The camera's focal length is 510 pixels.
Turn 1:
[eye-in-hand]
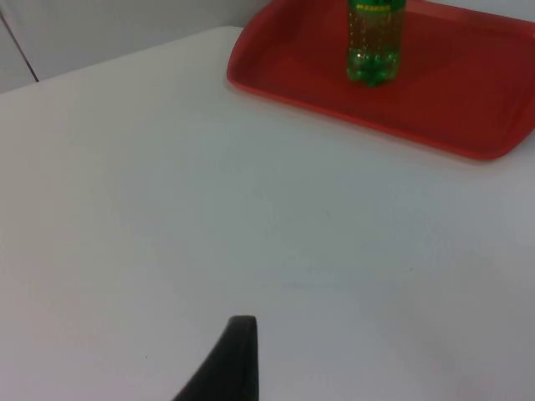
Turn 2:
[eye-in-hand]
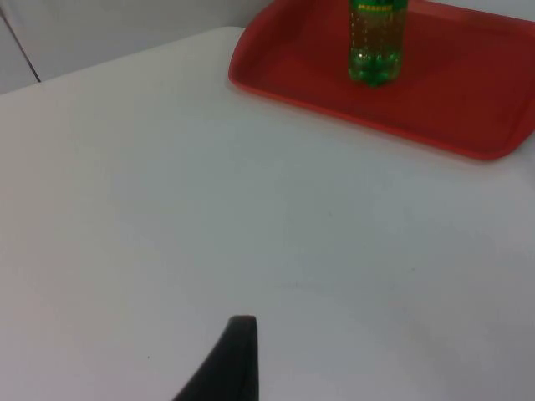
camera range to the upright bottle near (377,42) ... 578 millimeters
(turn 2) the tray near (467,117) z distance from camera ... 567 millimeters
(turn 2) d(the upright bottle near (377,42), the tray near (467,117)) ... 129 millimeters
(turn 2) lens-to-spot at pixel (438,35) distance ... 672 millimeters
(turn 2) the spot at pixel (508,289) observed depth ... 433 millimeters
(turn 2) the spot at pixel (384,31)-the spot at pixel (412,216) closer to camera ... the spot at pixel (412,216)
